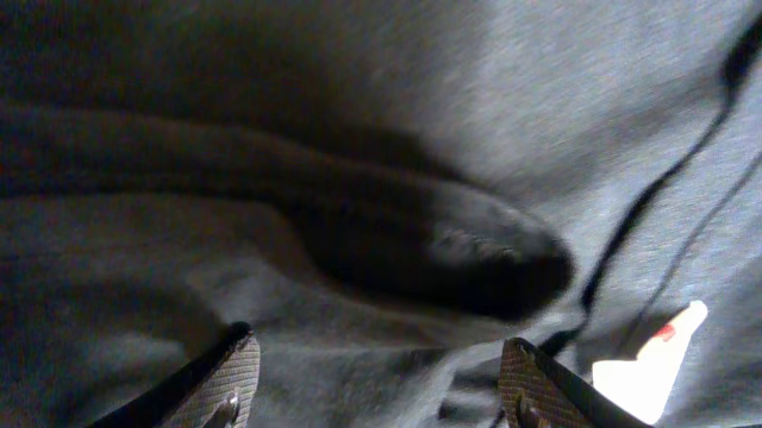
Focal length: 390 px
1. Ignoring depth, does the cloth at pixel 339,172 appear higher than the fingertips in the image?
yes
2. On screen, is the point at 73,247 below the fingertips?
no
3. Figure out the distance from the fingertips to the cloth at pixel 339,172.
4.6 centimeters
